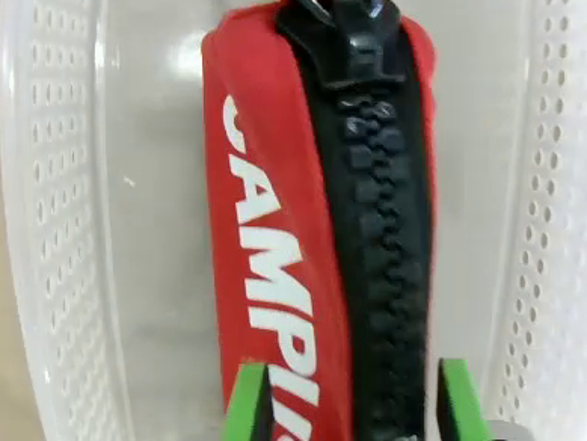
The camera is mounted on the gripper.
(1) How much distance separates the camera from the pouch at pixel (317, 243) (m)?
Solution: About 0.133 metres
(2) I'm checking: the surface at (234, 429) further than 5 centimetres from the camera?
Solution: Yes
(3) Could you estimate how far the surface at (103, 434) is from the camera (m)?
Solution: About 0.213 metres
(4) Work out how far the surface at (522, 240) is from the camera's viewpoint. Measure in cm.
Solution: About 24.2 centimetres
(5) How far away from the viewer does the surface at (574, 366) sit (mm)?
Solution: About 207 millimetres
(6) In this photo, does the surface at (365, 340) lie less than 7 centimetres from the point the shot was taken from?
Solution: No
